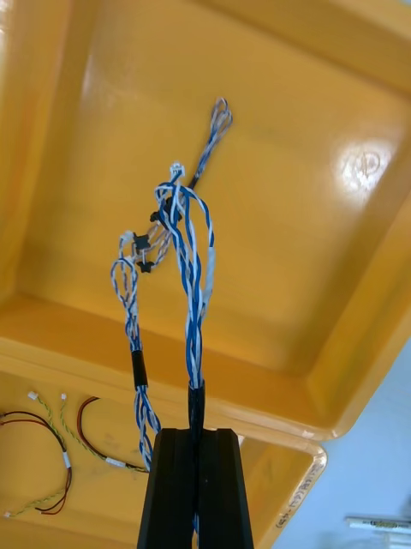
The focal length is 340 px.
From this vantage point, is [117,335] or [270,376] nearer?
[117,335]

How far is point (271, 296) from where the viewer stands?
0.32m

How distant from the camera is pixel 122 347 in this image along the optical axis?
0.29 meters

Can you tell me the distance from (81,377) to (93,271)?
0.301 feet

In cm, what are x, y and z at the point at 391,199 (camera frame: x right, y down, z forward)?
(16.8, -6.5, 29.1)

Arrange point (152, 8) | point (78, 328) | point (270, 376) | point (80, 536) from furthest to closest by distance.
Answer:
point (80, 536) > point (270, 376) > point (78, 328) > point (152, 8)

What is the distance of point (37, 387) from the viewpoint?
344 mm

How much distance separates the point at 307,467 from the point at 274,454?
0.199 ft

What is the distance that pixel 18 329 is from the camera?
26.7 cm

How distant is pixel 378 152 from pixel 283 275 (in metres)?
0.13

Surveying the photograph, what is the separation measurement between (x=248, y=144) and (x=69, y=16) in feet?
0.52

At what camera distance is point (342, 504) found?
42.6cm

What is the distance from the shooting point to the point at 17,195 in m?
0.26

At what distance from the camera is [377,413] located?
377 millimetres

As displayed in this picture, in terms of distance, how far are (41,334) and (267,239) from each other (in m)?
0.21

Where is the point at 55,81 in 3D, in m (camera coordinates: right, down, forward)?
(-0.108, -0.145, 0.252)

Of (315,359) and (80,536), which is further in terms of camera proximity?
(80,536)

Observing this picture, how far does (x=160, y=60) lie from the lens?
0.25 metres

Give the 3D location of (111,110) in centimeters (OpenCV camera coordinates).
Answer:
(-6.7, -12.7, 26.1)

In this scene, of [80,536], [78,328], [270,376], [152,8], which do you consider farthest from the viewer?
[80,536]

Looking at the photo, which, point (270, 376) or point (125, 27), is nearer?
point (125, 27)

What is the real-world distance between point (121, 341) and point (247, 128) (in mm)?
209

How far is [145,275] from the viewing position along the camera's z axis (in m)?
0.31
